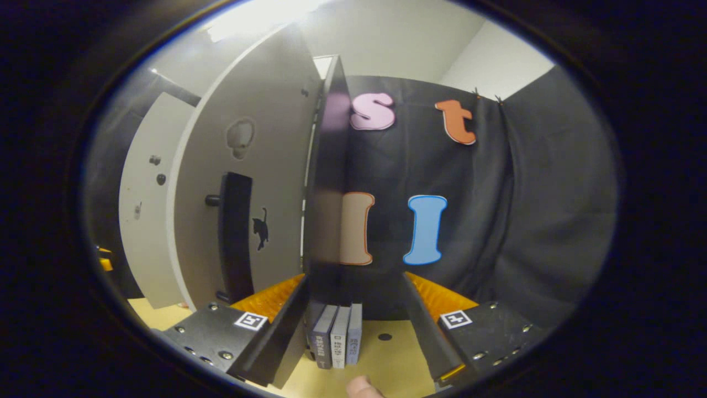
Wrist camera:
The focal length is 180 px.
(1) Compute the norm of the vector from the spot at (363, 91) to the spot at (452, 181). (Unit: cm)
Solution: 60.3 cm.
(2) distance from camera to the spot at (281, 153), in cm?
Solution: 24.4 cm.
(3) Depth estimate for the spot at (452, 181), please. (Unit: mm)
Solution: 634 mm.
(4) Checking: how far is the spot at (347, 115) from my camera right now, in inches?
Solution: 23.9 in.
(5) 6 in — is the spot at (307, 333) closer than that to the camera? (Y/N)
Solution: N.
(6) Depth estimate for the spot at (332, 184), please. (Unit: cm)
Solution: 47.8 cm.
